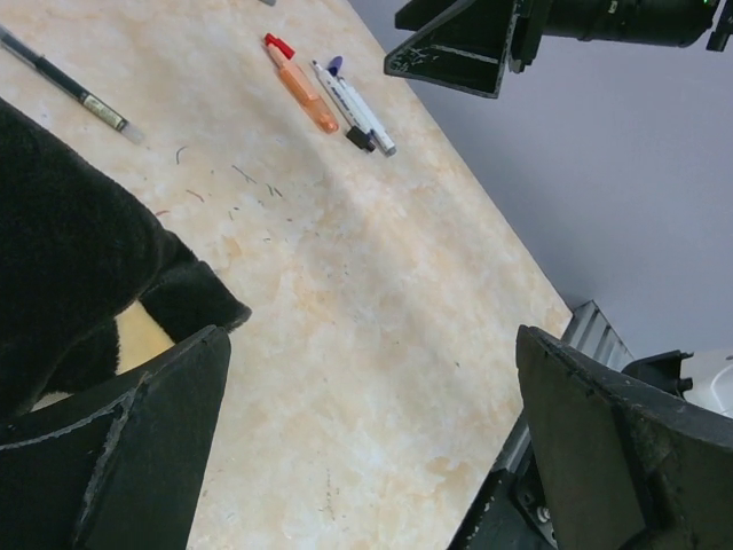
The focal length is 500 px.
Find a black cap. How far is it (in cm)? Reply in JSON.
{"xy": [357, 136], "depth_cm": 54.0}
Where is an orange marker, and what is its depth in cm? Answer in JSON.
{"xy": [307, 96], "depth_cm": 50.7}
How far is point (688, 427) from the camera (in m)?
0.07
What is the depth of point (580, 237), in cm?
72.7
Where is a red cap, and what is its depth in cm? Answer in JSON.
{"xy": [273, 39], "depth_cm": 51.9}
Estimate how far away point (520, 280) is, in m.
0.64
